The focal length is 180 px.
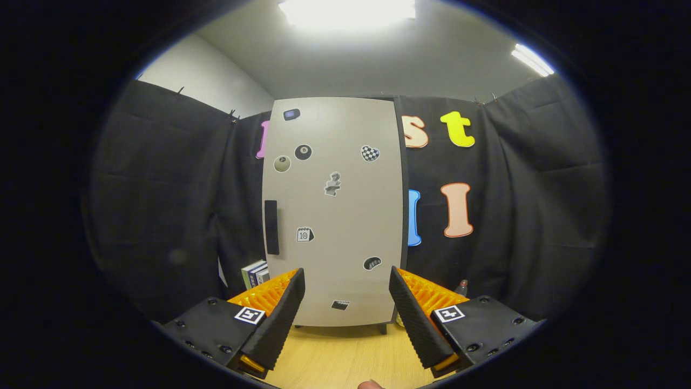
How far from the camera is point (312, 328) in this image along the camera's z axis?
0.48 metres

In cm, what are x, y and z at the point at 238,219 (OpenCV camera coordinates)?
(-65.5, 12.1, 88.8)

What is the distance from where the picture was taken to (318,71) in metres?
1.68

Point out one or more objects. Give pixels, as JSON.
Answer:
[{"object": "black vertical handle", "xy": [271, 227]}, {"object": "tall grey shoe cabinet", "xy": [334, 210]}, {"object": "light wooden floor", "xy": [345, 356]}]

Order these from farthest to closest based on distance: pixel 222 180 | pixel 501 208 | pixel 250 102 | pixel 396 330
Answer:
1. pixel 250 102
2. pixel 222 180
3. pixel 501 208
4. pixel 396 330

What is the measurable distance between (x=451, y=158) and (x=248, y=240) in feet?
4.08

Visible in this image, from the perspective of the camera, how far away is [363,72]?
5.471 feet

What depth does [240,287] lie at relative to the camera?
0.83 metres

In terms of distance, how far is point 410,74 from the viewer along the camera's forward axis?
154.1 centimetres

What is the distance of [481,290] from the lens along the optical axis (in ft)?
2.17

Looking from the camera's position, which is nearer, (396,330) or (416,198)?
(396,330)

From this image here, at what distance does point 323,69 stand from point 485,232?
2.57 meters

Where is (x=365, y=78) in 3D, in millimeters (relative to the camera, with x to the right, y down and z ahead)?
(205, -1842, 1771)

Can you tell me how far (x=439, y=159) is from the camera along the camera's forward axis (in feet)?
2.66

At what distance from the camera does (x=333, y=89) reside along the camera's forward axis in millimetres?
2041

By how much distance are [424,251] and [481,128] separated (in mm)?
889

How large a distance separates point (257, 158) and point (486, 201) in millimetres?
1331
